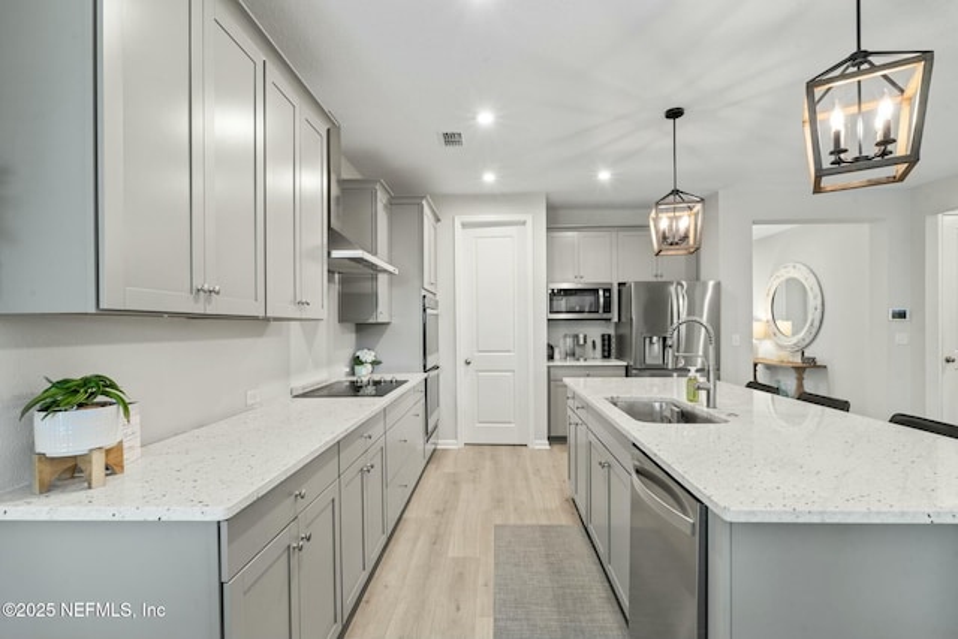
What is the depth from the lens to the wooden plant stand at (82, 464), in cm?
109.3
